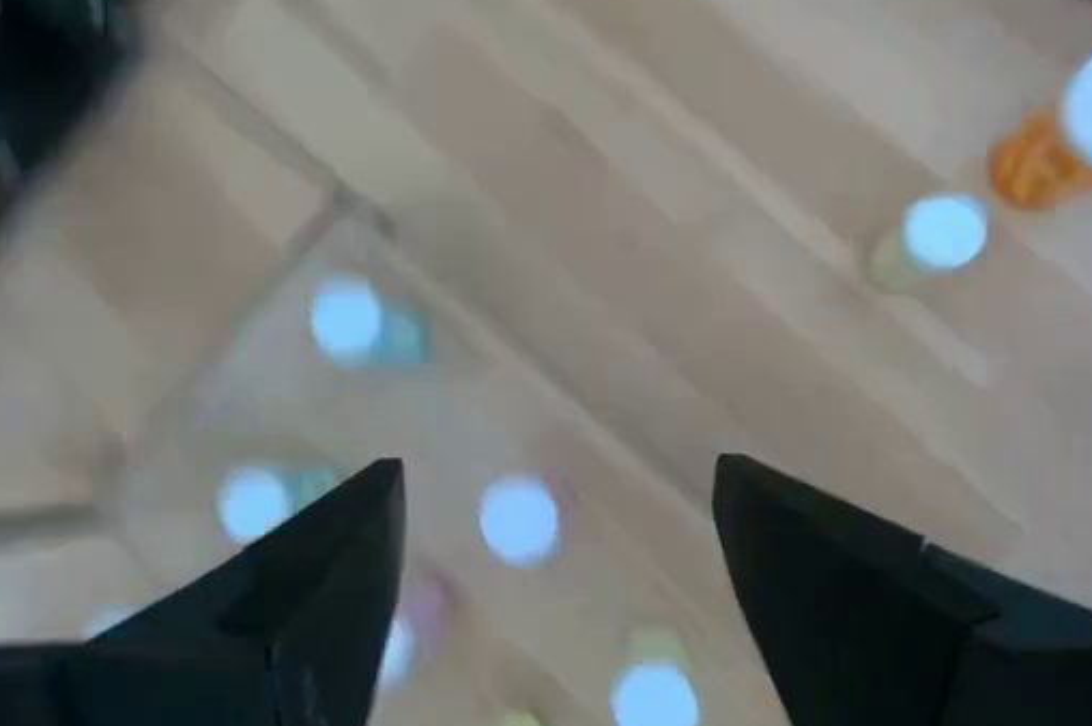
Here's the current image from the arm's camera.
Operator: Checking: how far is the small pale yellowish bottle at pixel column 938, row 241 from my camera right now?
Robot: 25.2cm
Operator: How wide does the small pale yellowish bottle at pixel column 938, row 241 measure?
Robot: 2.8cm
